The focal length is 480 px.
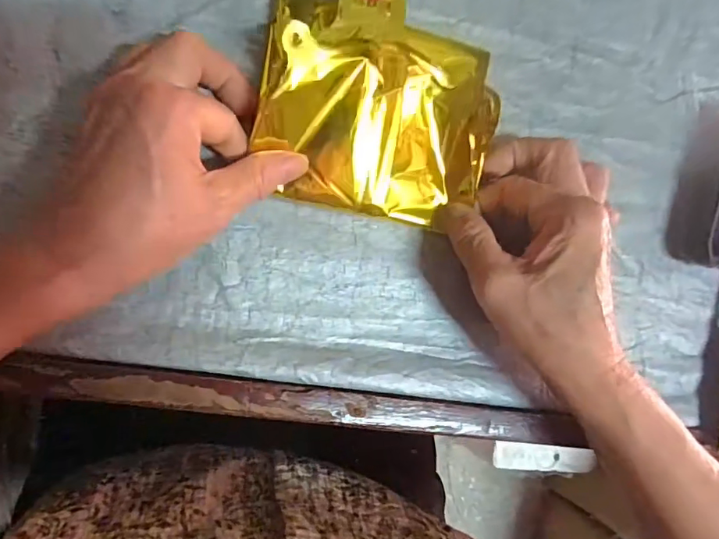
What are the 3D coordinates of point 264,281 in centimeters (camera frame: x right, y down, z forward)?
(-5.9, 0.8, 28.6)

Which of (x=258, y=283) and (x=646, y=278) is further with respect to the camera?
(x=646, y=278)

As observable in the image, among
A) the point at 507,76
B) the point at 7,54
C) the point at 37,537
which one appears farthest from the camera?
the point at 507,76

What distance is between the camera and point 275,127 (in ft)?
0.885

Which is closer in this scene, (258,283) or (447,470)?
(258,283)

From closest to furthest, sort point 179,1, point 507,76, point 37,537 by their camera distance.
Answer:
point 37,537
point 179,1
point 507,76

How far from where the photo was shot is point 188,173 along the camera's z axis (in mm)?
215

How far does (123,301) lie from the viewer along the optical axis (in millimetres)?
257

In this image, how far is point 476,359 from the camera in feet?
1.041

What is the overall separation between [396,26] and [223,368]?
21.7cm

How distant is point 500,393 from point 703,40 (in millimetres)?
282

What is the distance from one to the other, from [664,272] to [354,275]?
22.3cm

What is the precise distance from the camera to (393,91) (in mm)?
286

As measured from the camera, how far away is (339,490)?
1.012 ft

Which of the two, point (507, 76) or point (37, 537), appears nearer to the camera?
point (37, 537)

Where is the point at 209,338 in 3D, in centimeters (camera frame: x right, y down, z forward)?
(-8.8, 4.1, 26.9)

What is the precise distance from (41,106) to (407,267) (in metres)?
0.228

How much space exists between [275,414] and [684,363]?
0.953 feet

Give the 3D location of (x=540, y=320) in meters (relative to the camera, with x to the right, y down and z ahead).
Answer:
(0.091, 0.028, 0.258)

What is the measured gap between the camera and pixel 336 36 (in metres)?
0.280

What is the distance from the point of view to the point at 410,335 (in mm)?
308

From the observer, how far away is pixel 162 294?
26.5 centimetres

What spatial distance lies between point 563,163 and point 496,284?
0.288 feet
